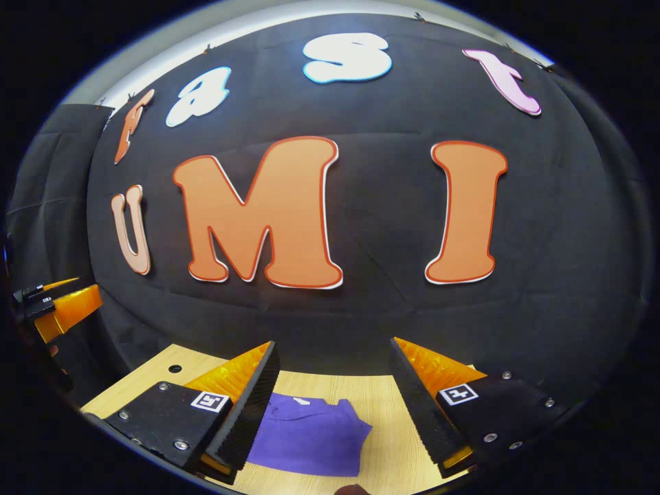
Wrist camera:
Q1. How far away does the spot at pixel <297, 193> sit from the point where this was shot in inches? Roughly is fine. Number only.
A1. 13

Q2. How far apart are the spot at pixel <461, 175> and the spot at pixel <452, 105> in real space, point to point in inches? Roughly is fine. Number only.
A2. 6

Q3. Is the spot at pixel <359, 406> more remote from the camera than the spot at pixel <461, 175>? True or false?
A3. True.

Q4. Measure the straight-line distance from the spot at pixel <333, 250> to the spot at pixel <461, 273>. (in inches) Roughly is fine. Number only.
A4. 10

Q5. I need the actual distance from the spot at pixel <297, 193> to the spot at pixel <233, 224>, not the on-screen one. (in inches) Roughly is fine. Number only.
A5. 5

Q6. what is distance of the spot at pixel <461, 273> to the camera
(in inches) Roughly is fine. Number only.
A6. 14

